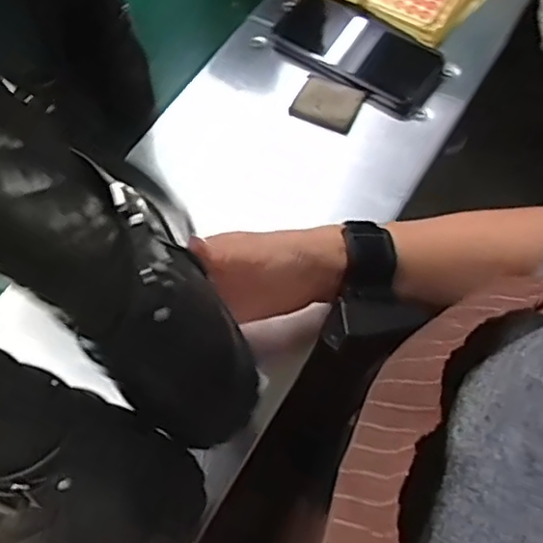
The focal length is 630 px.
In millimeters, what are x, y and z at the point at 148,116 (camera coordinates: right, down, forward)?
(-121, -151, 593)

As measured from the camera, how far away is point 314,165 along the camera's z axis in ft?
3.42

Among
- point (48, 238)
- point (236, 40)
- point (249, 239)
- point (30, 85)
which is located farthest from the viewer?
point (236, 40)

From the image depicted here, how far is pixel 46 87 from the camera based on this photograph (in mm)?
503

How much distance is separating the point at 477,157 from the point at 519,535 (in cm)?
118.5

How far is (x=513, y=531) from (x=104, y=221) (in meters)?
0.21

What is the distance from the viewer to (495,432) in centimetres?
28.7

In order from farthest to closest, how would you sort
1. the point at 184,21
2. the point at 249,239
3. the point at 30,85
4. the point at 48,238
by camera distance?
the point at 184,21, the point at 30,85, the point at 249,239, the point at 48,238

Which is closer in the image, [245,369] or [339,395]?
[245,369]

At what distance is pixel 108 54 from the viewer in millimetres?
544

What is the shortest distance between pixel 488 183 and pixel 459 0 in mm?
777

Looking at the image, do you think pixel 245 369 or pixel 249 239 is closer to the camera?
pixel 245 369

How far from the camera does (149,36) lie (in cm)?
91.2

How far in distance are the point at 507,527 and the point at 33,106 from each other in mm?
443

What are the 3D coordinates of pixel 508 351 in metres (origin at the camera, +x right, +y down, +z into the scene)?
(0.106, 0.035, 0.303)

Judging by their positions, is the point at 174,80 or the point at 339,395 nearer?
the point at 339,395

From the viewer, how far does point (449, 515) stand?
0.29 m

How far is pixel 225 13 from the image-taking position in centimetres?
88.3

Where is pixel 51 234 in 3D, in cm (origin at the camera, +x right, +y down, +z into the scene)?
(-8.6, -1.4, 23.8)

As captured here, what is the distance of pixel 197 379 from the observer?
33.9cm

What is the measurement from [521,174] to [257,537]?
1.00m

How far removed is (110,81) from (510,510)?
45.7 cm

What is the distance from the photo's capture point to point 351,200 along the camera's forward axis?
3.580 ft
